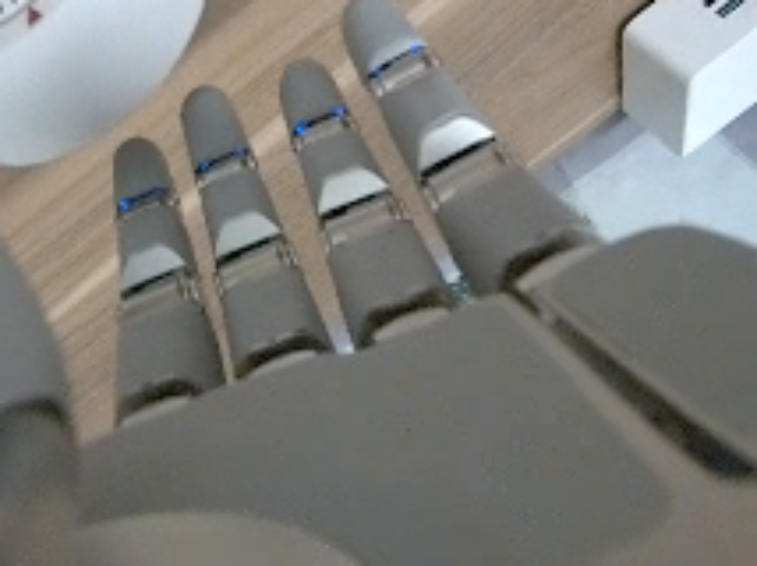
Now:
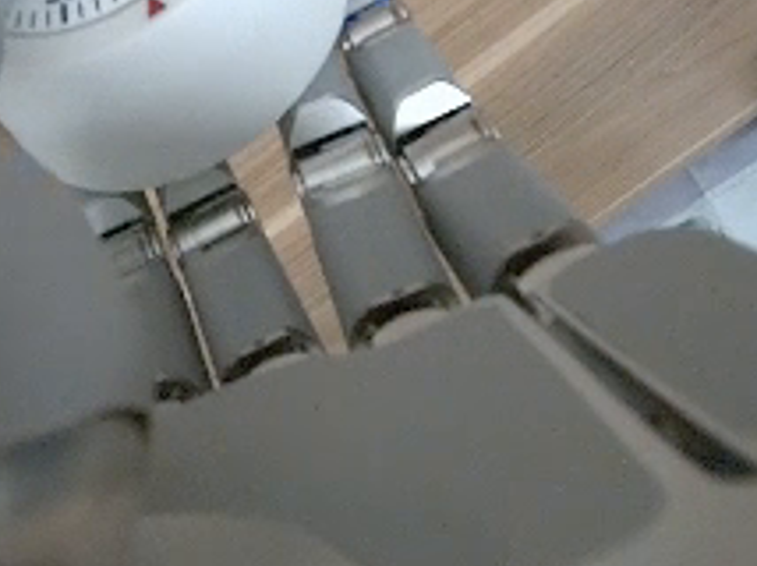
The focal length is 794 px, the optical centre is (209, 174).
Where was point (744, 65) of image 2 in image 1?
[597, 66]
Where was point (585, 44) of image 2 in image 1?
[449, 46]
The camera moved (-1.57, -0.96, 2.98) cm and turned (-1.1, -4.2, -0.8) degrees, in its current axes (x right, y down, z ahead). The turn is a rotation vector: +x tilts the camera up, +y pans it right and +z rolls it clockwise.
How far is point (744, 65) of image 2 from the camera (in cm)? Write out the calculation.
In image 1: (597, 66)
Lens distortion: small, but non-square pixels can throw off triangulation
Depth ≈ 37.1 cm
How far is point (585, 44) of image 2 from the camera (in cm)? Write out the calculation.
In image 1: (449, 46)
Lens distortion: small, but non-square pixels can throw off triangulation
Depth ≈ 31.3 cm
